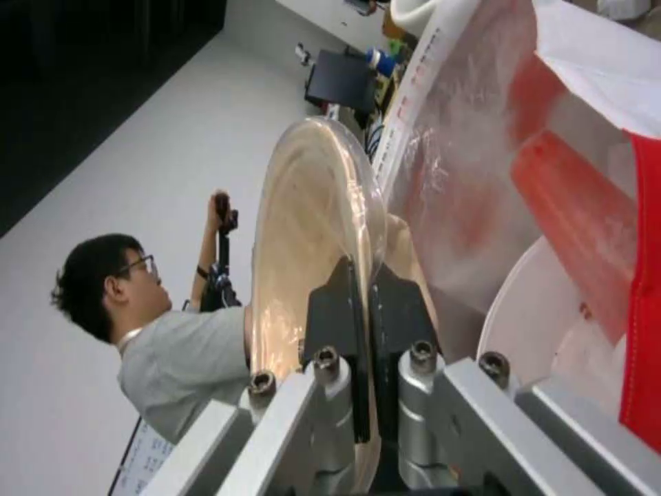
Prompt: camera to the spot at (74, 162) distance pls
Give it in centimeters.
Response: 306.4 centimeters

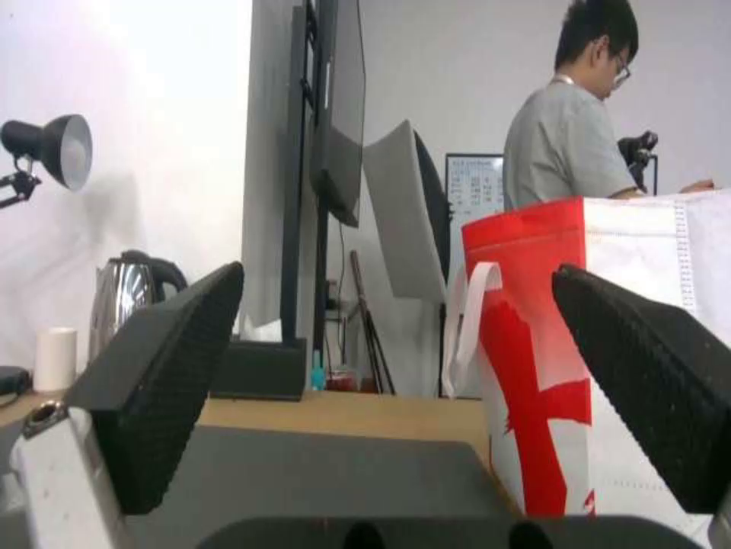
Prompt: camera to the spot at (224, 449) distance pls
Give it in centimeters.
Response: 58.0 centimeters

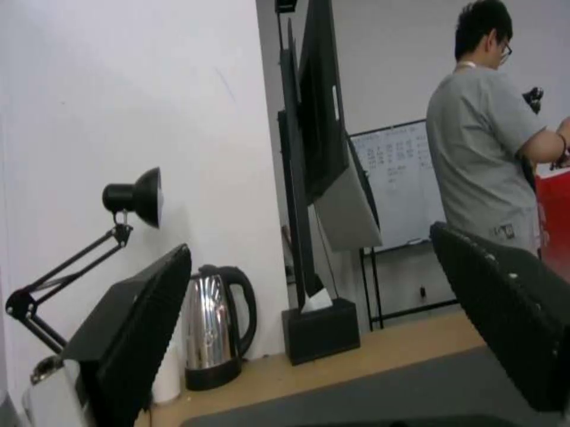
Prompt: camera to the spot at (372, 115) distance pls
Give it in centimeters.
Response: 306.4 centimeters

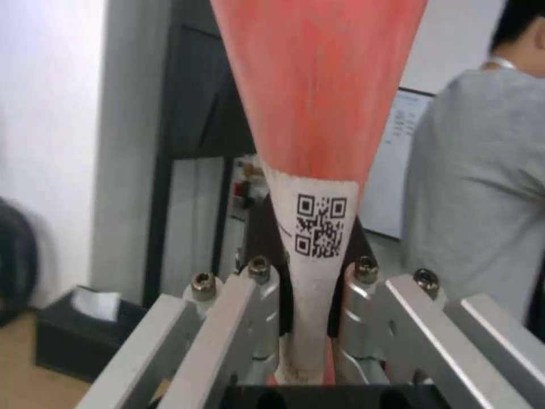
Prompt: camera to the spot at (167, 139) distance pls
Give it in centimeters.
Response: 74.7 centimeters

